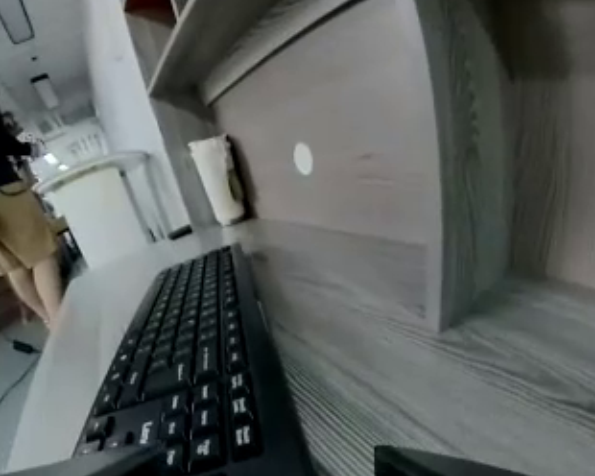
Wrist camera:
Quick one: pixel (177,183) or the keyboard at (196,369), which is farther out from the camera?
Pixel (177,183).
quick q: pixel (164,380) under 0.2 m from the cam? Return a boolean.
True
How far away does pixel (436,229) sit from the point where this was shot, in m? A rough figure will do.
0.17 m.
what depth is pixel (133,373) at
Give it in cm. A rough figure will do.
13 cm.
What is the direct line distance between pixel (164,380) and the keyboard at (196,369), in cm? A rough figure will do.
2 cm.
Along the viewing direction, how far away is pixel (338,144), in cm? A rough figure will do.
40 cm.
